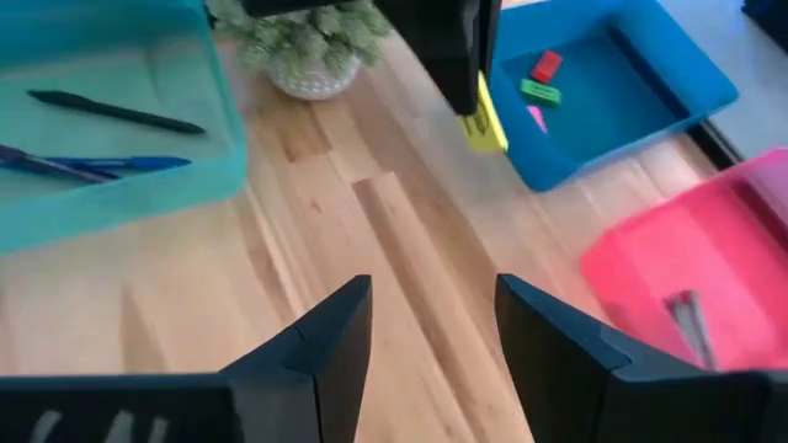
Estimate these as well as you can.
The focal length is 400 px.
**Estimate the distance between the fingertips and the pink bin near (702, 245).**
43.1 centimetres.

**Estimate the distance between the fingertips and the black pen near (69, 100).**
40.1 centimetres.

